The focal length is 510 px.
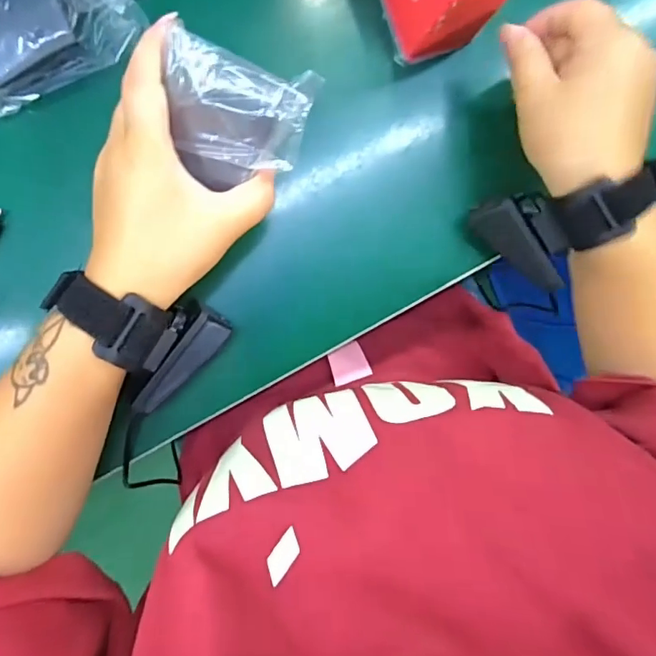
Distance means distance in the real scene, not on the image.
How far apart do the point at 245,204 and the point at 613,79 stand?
195 mm

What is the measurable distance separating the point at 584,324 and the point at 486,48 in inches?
7.60

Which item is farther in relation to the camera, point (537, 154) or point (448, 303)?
point (448, 303)

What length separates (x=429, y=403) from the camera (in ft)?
0.876

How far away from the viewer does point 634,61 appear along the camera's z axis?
252mm

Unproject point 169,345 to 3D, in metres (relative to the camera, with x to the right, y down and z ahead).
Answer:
(-0.088, 0.008, 0.275)

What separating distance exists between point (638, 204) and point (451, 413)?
150 millimetres

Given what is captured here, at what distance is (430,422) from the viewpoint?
0.257m

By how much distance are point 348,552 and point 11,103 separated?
12.09 inches

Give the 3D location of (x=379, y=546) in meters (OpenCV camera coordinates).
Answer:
(0.020, 0.089, 0.225)

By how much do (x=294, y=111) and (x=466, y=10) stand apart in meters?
0.132

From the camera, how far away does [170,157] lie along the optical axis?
0.754 ft

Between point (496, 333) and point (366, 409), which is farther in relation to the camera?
point (496, 333)

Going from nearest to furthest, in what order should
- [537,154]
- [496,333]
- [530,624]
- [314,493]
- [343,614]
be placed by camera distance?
[530,624]
[343,614]
[314,493]
[537,154]
[496,333]

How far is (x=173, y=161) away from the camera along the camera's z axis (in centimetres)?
23.1

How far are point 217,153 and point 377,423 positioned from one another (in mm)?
159

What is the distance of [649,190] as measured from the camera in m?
0.279

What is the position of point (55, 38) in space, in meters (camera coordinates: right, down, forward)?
(-0.155, -0.165, 0.258)

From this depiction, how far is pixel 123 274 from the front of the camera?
23.5 cm

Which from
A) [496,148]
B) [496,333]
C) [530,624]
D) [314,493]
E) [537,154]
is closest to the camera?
[530,624]

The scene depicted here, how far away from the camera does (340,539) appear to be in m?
0.232

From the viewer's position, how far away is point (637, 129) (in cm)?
27.3

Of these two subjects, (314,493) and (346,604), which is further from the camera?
(314,493)
